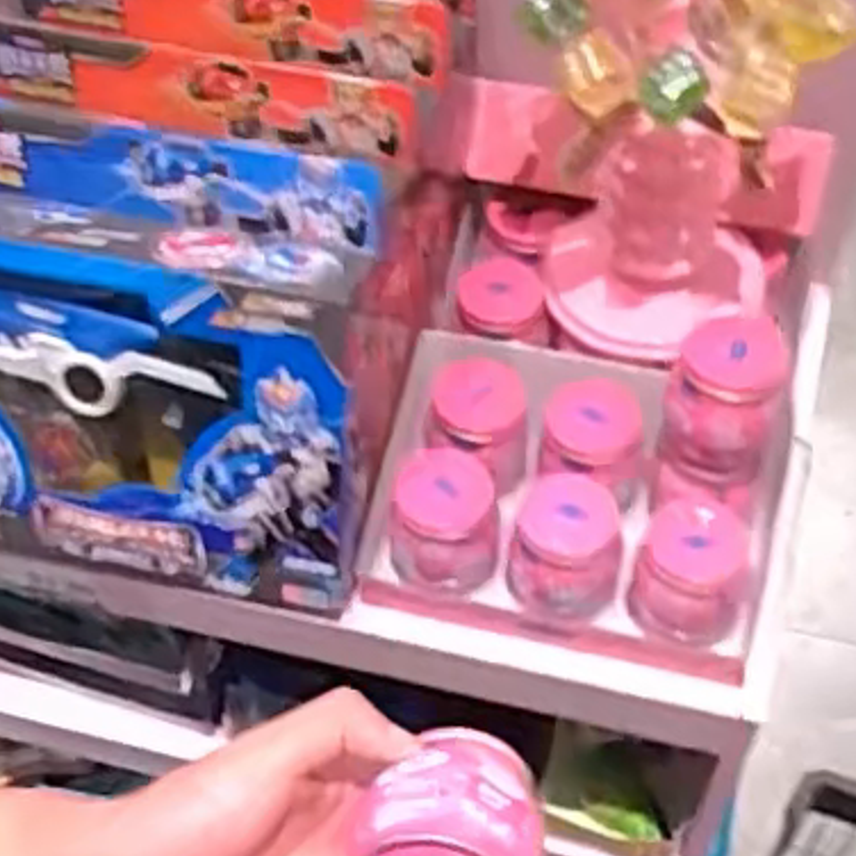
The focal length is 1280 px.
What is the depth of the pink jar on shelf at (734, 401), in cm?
70.3
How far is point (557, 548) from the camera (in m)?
0.71
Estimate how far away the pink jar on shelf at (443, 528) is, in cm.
74.3
